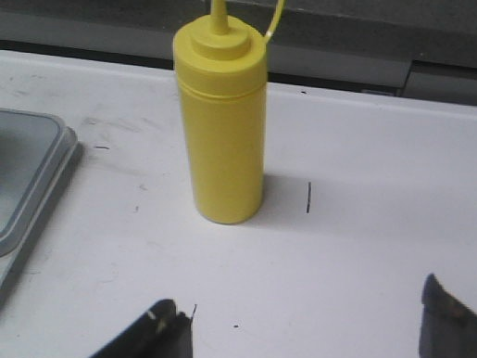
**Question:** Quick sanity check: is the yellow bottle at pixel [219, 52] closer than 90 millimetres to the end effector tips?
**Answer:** No

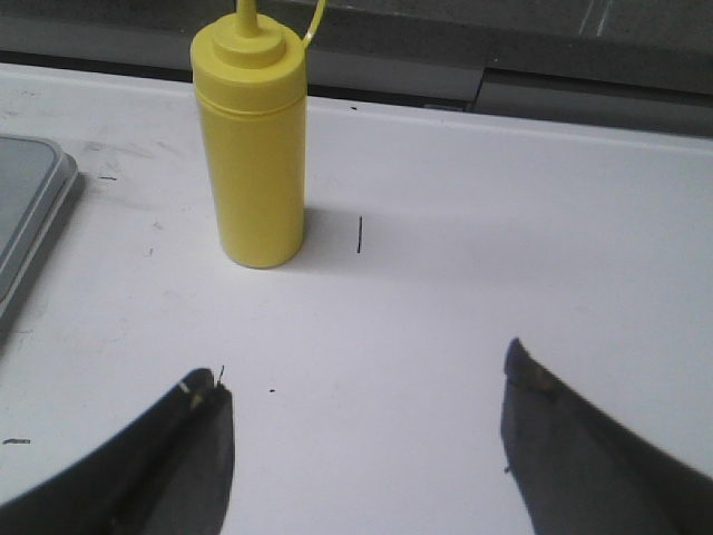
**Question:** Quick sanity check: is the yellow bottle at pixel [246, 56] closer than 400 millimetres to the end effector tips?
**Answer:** Yes

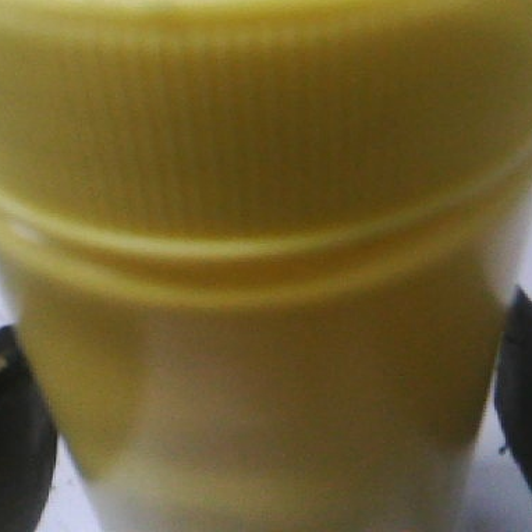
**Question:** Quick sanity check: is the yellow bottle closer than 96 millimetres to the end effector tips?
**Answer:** Yes

